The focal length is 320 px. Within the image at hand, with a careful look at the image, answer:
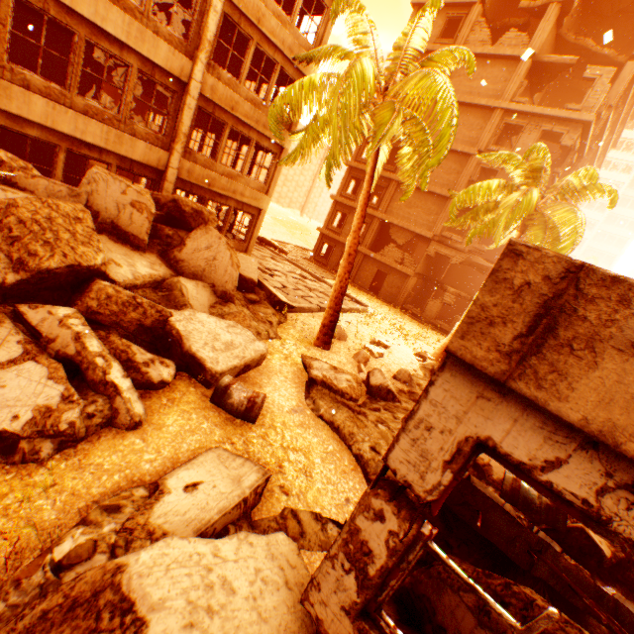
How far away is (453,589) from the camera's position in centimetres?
278

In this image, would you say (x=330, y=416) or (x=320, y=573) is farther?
(x=330, y=416)

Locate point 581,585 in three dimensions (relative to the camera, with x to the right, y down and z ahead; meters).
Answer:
(2.81, 2.85, 3.36)

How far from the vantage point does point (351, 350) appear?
10727 mm

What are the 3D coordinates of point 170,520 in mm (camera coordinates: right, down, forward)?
(-1539, 2144, 3338)

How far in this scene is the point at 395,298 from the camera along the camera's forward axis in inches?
1021

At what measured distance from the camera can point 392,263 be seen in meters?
25.7

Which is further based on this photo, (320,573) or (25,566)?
(25,566)

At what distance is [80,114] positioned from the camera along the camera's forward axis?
9.34 meters

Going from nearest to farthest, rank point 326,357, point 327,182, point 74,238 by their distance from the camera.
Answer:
point 74,238 < point 326,357 < point 327,182

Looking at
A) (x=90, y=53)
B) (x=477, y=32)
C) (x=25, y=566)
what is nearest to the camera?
(x=25, y=566)

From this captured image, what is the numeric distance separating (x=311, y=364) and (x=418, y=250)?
117ft

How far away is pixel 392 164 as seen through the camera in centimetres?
3262

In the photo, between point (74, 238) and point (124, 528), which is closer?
point (124, 528)

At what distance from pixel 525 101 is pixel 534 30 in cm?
1182

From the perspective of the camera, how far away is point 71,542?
2.93 meters

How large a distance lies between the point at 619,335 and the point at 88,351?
5734 millimetres

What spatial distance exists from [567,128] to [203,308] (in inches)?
957

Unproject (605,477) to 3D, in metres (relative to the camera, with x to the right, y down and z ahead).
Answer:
(1.35, 0.75, 1.48)

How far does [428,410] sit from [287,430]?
4225 mm

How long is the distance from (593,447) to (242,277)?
9.92 metres

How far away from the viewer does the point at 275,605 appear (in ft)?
8.66

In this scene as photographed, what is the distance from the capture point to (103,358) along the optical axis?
15.6 feet
